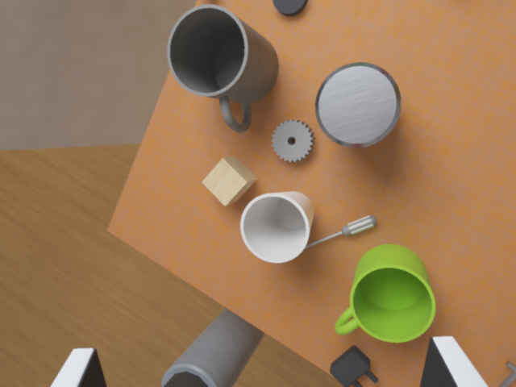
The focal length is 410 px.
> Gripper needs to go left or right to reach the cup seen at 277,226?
Right
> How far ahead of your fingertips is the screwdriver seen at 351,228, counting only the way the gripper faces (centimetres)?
31.0 cm
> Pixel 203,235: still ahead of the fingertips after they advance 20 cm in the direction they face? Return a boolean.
True
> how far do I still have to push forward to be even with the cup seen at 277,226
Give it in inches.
13.2 in
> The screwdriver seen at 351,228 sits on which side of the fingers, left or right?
Right
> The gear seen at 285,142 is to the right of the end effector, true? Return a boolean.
True
